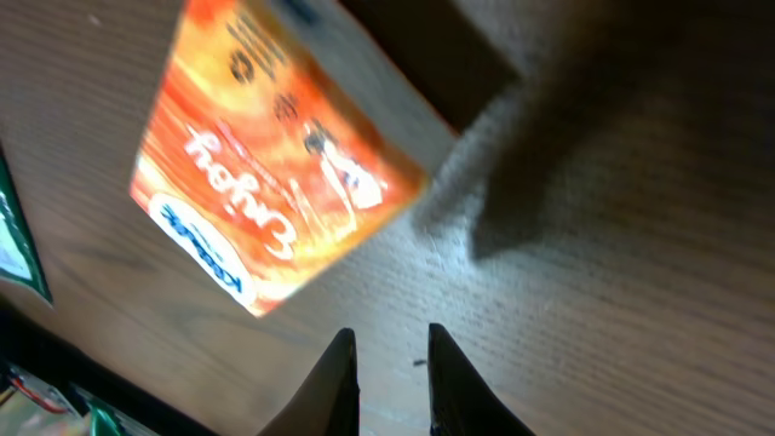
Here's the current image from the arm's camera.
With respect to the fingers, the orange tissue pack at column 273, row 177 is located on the left.
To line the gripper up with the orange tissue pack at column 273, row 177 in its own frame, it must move 5 centimeters up.
